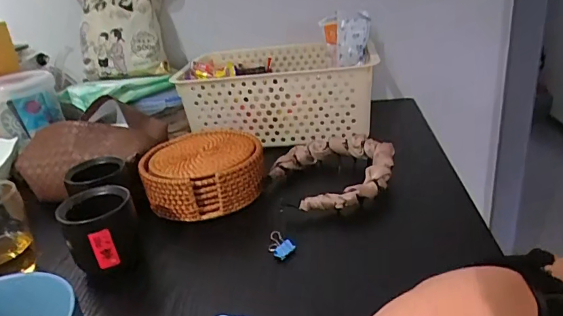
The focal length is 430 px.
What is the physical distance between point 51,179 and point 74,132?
64 mm

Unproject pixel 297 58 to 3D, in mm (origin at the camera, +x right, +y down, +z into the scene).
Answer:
(29, -182, 790)

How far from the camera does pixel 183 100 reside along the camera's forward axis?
0.638 m

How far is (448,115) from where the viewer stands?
0.894m

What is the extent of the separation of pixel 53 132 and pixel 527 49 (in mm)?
723

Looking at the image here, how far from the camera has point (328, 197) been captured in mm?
465

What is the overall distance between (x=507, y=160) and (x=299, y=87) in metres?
0.467

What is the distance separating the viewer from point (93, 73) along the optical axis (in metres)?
0.731

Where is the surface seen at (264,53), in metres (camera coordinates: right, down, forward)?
(-0.029, -0.185, 0.760)

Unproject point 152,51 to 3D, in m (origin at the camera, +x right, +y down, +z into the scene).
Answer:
(-0.218, -0.181, 0.730)

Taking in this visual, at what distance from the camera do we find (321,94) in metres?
0.602

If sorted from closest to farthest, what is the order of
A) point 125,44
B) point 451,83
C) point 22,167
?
point 22,167 → point 125,44 → point 451,83

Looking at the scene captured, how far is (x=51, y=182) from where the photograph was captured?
1.778 feet

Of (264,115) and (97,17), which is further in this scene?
(97,17)

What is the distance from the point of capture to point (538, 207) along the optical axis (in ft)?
5.629

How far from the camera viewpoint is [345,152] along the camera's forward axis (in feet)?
1.871

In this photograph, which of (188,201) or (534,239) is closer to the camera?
(188,201)

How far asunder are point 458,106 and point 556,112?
3.323 ft

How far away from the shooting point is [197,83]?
0.614m

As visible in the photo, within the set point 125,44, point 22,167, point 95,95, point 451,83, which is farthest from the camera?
point 451,83

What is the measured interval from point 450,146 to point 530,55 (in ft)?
0.971

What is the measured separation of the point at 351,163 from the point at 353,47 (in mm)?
206

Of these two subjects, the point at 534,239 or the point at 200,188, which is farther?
the point at 534,239
